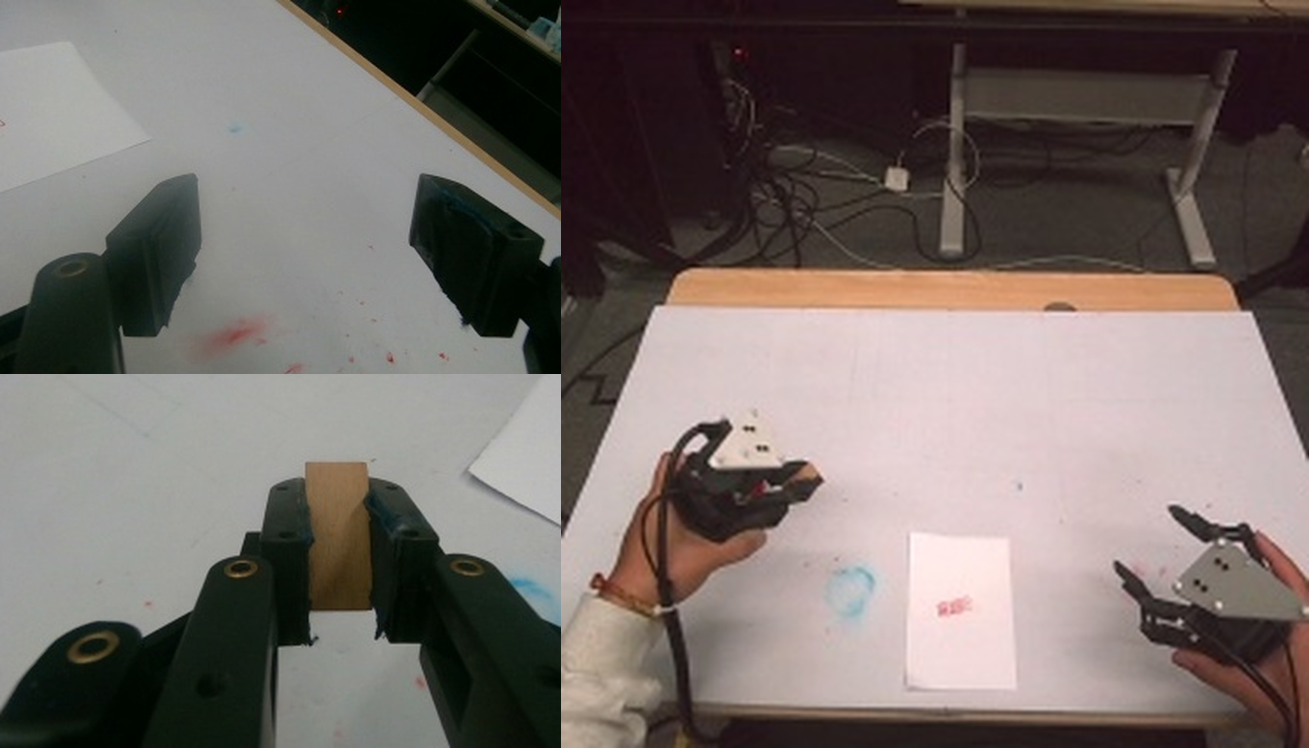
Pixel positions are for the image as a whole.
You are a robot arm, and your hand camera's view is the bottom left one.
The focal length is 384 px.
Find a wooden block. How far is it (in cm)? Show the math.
Position in the image: (341, 535)
Edges: (336, 464), (341, 610)
Apparent size = √((341 - 336)² + (610 - 464)²) = 146 px
Physical size ≈ 3.9 cm
Depth = focal length × physical size / apparent size = 384 × 3.9 / 146 = 10.3 cm
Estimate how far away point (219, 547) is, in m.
0.204
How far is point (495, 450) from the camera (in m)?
0.210
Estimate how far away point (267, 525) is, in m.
0.087
